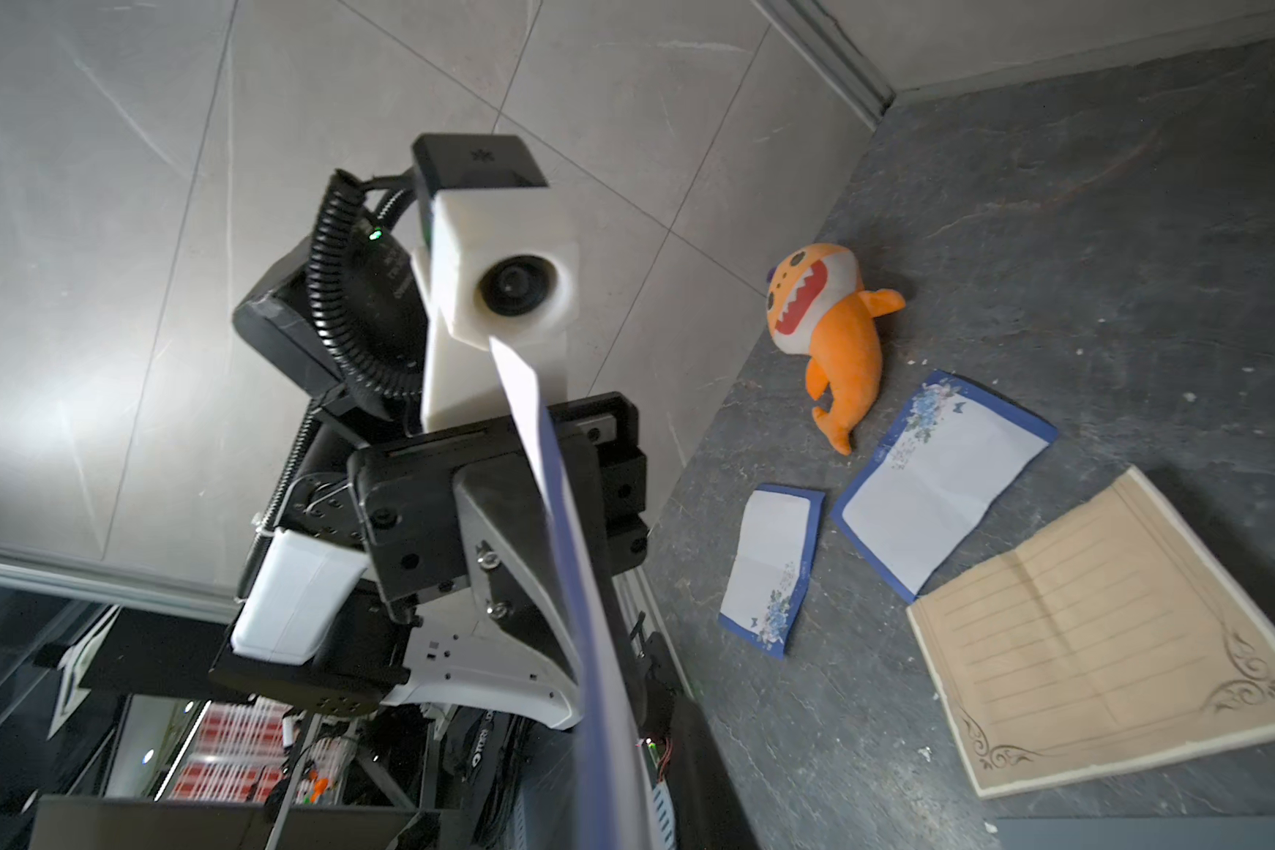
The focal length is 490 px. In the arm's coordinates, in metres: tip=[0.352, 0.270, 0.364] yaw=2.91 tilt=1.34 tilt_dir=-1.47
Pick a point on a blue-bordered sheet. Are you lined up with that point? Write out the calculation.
Blue-bordered sheet: at (962, 441)
Going straight down, the gripper lands at: (1221, 835)
Gap right in the picture ~ -0.023 m
Gap up in the picture ~ 0.251 m
Picture right, in the arm's axes = (cos(yaw), sin(yaw)) = (cos(2.91), sin(2.91)) = (-0.973, 0.230)
Picture up, in the arm's axes = (-sin(yaw), cos(yaw)) = (-0.230, -0.973)
Move = gap right * picture right + gap up * picture up = -0.023 * (-0.973, 0.230) + 0.251 * (-0.230, -0.973) = (-0.035, -0.250) m
New position = tip + move = (0.352, 0.270) + (-0.035, -0.250) = (0.317, 0.020) m
Distance to move = sqrt((-0.035)**2 + (-0.250)**2) = 0.252 m
Lined up (within 0.02 m)? 0.252 >= 0.02, so no
